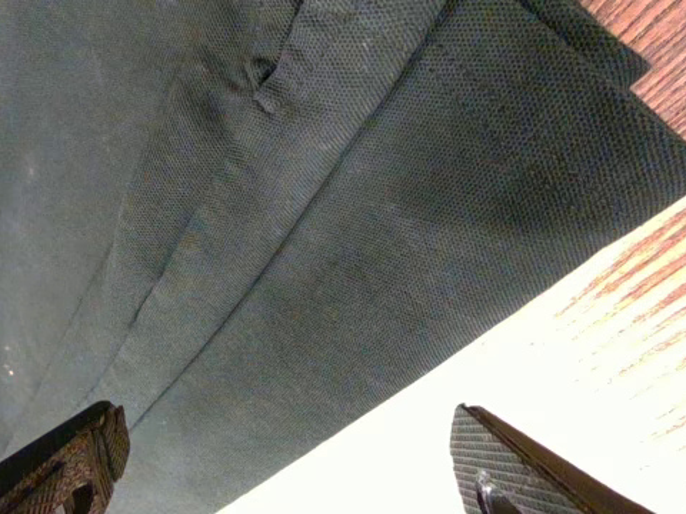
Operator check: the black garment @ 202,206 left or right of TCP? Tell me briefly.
The black garment @ 202,206 lies to the gripper's left.
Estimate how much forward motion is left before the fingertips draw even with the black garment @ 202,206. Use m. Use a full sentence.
Ignoring sideways offset, the black garment @ 202,206 is ahead of the fingertips along the gripper's pointing direction by 0.077 metres.
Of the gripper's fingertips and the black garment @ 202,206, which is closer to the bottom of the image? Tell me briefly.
The gripper's fingertips are nearer the bottom of the image than the black garment @ 202,206.
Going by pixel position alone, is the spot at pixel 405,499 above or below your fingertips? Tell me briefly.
The spot at pixel 405,499 appears below the fingertips in the picture.
